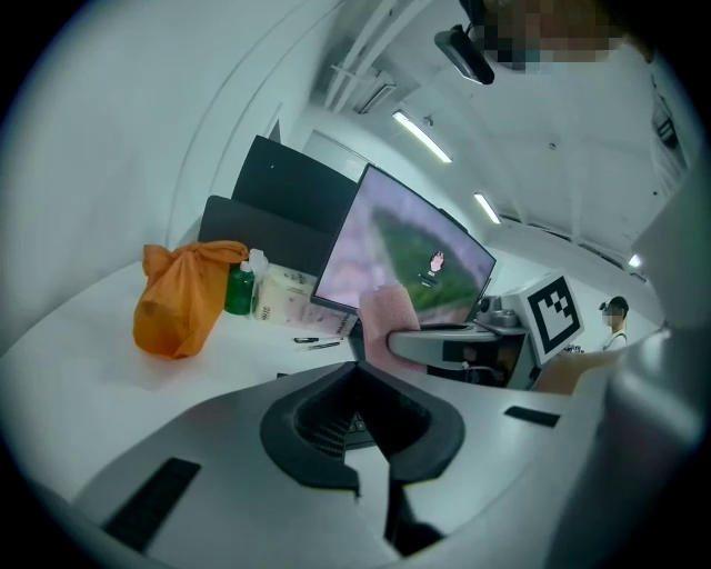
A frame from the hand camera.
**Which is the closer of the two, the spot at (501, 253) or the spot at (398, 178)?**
The spot at (398, 178).

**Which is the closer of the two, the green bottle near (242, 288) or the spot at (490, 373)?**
The spot at (490, 373).

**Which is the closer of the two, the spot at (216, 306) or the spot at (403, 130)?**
The spot at (216, 306).

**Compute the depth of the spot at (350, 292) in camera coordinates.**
37.9 cm.

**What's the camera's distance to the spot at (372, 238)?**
35.1 cm.

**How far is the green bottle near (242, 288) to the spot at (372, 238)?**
32.3 cm.

